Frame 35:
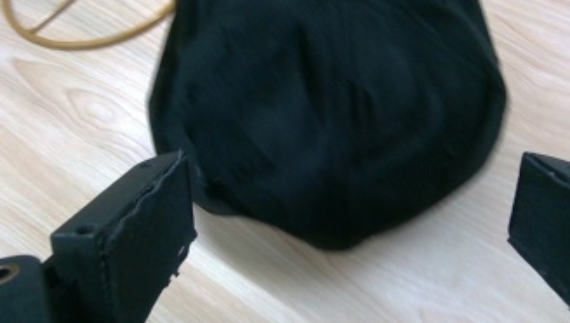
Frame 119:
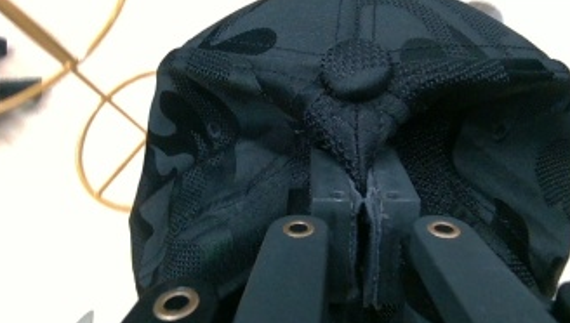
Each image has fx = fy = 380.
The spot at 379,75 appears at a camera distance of 3 in.
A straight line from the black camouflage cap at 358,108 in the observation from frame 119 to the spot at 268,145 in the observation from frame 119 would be 1 in long.
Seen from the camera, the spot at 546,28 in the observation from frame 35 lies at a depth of 11 in.
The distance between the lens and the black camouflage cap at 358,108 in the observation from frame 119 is 3 in.
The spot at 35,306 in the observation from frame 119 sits 14 in from the camera.
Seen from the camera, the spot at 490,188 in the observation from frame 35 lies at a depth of 9 in.
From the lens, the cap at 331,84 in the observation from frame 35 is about 5 in away.
